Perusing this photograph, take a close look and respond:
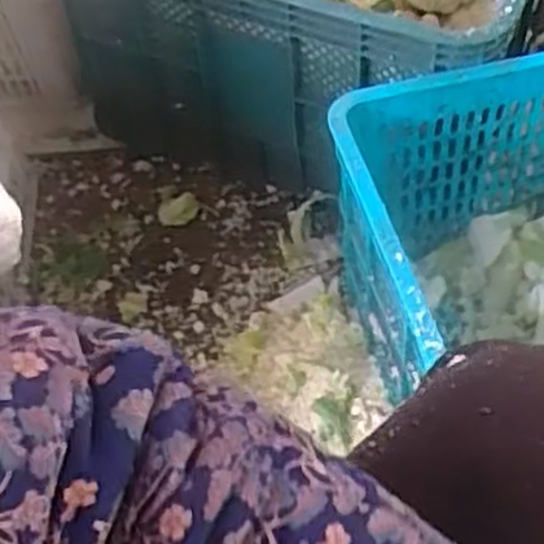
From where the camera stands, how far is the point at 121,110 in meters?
1.097

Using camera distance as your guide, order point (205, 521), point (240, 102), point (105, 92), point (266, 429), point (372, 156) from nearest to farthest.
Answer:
point (205, 521) → point (266, 429) → point (372, 156) → point (240, 102) → point (105, 92)

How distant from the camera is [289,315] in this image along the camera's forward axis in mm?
972

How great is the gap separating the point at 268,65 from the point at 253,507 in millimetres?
689

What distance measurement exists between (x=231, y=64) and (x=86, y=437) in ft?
2.309

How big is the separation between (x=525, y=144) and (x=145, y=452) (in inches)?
27.52

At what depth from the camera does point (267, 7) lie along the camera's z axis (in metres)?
0.829

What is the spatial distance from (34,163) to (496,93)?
2.046 ft

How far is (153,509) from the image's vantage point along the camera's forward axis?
275 millimetres

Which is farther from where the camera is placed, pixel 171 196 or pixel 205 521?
pixel 171 196

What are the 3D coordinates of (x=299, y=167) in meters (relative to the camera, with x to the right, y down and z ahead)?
(0.033, -0.123, 1.024)

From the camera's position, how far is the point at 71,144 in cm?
116.0

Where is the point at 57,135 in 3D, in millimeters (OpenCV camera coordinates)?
(-276, -179, 1166)

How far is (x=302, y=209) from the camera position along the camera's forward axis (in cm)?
106.5

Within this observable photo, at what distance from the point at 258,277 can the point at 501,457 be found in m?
0.681

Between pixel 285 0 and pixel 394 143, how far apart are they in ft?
0.561

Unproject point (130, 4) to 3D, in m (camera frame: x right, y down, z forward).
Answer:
(-0.145, -0.277, 0.908)

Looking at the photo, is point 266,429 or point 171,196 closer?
point 266,429

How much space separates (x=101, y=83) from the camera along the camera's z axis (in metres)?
1.066

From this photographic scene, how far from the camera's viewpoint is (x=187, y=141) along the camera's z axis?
1090 millimetres

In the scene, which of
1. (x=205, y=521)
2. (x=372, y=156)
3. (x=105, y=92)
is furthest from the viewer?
(x=105, y=92)

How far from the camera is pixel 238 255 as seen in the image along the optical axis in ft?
3.445

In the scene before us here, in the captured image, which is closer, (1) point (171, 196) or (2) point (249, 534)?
(2) point (249, 534)
